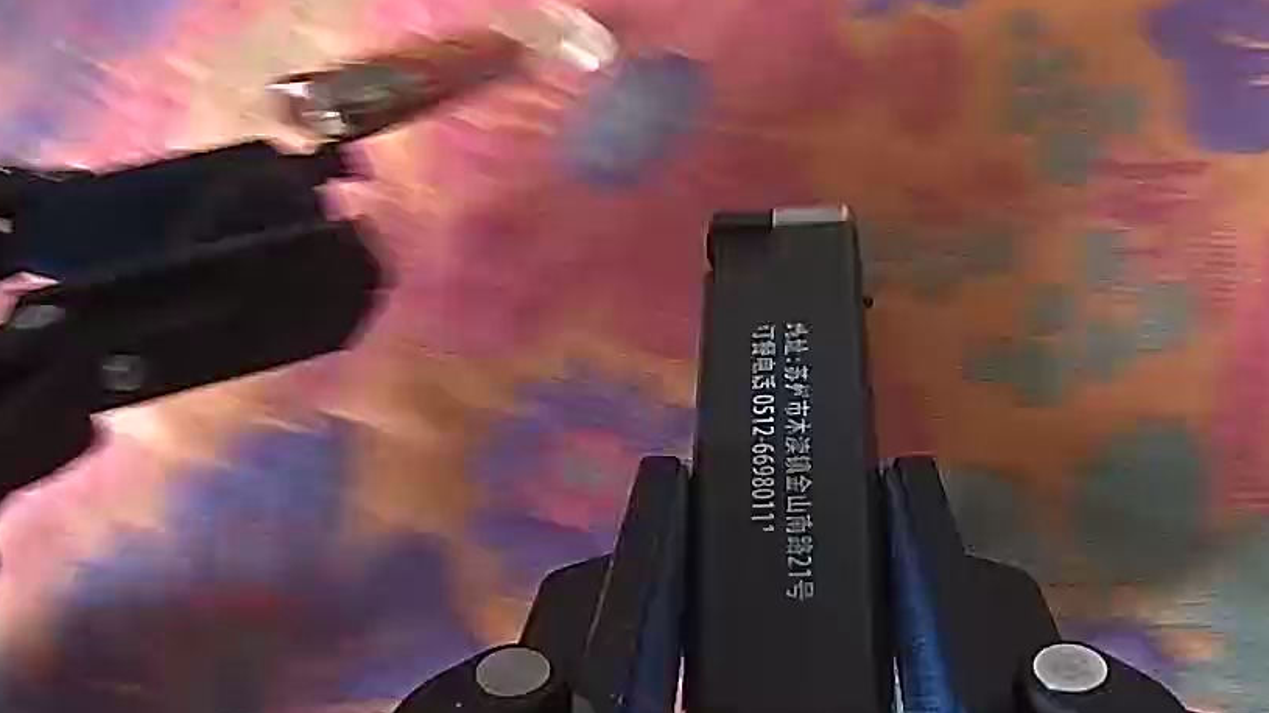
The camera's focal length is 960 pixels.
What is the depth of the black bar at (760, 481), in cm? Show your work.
Actual size ≈ 2.3 cm
Opposite edges: (690, 483), (880, 479)
Size in the image = √((880 − 690)² + (483 − 479)²) = 190 px
Depth = focal length × actual size ÷ size in the image = 960 × 2.3 ÷ 190 = 11.6 cm
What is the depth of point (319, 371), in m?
0.170
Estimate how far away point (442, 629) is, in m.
0.133
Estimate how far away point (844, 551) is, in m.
0.105
